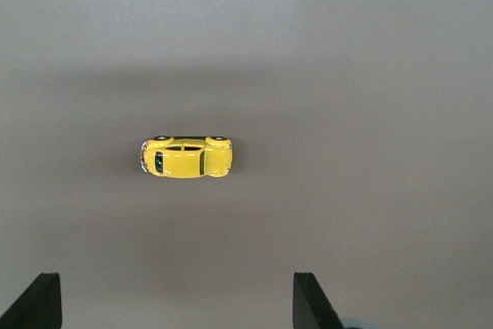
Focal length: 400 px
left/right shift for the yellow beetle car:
left: 0.028m
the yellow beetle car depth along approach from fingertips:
0.286m
